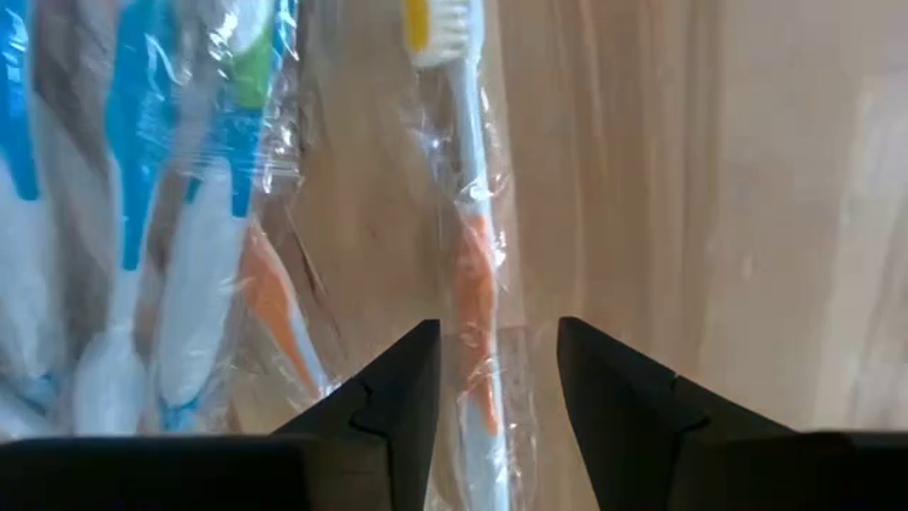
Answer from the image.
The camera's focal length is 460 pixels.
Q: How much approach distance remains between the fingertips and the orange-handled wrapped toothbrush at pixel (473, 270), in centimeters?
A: 1.7cm
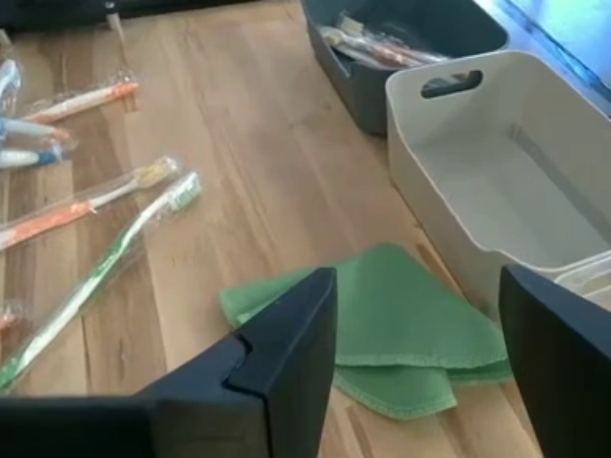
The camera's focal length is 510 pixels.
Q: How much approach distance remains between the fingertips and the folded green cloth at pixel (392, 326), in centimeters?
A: 16.5cm
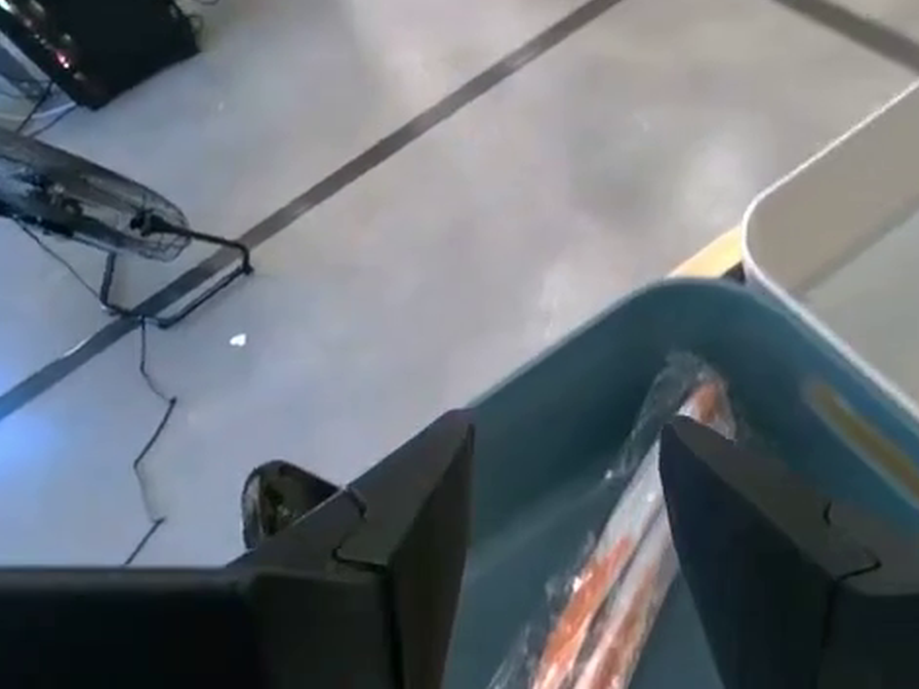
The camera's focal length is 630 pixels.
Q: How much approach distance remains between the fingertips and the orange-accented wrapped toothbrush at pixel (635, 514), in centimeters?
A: 7.8cm
